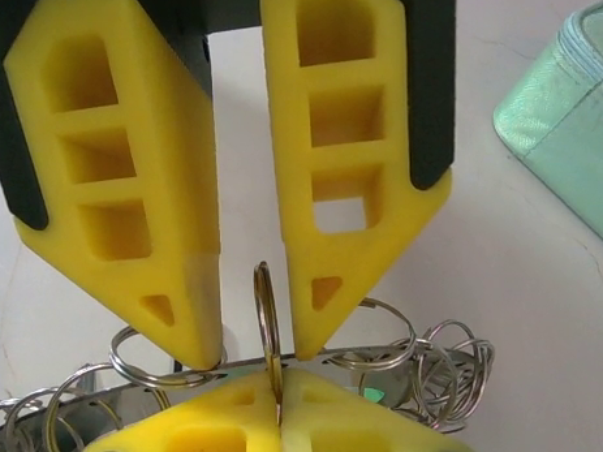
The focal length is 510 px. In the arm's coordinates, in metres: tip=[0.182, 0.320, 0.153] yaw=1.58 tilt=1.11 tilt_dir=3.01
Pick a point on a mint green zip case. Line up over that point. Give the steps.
Mint green zip case: at (597, 117)
Going straight down, the gripper lands at: (279, 397)
Offset right in the image ≈ 0.236 m
Offset up in the image ≈ 0.218 m
Image right, in the arm's axes = (cos(yaw), sin(yaw)) = (cos(1.58), sin(1.58)) = (-0.009, 1.000)
Image up, in the arm's axes = (-sin(yaw), cos(yaw)) = (-1.000, -0.009)
Move = offset right × image right + offset up × image up = 0.236 × (-0.009, 1.000) + 0.218 × (-1.000, -0.009) = (-0.220, 0.234) m
Target = tip + move = (0.182, 0.320) + (-0.220, 0.234) = (-0.038, 0.554) m
Length of the move = √((-0.220)² + 0.234²) = 0.321 m
Lined up to begin with (within 0.02 m)? 0.321 ≥ 0.02, so no
